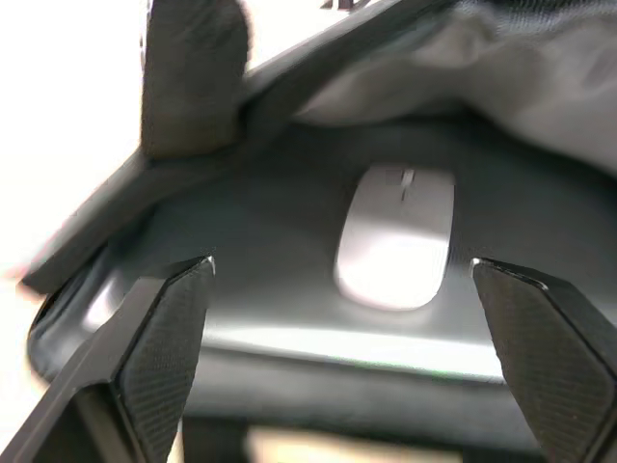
* **the point at x=376, y=185 depth estimate (centimetres):** 21.4
* **the point at x=102, y=351 depth (from camera) (centimetres):** 6.0
* **the point at x=156, y=381 depth value (centimetres):** 6.8
* **straight-line distance the point at x=102, y=351 to the point at x=376, y=185 (centimetres):** 17.5
* **measured distance the point at x=579, y=417 to the point at x=131, y=383 (centimetres):** 7.4
* **the point at x=153, y=367–the point at x=171, y=423 distance (centimetres):** 1.3
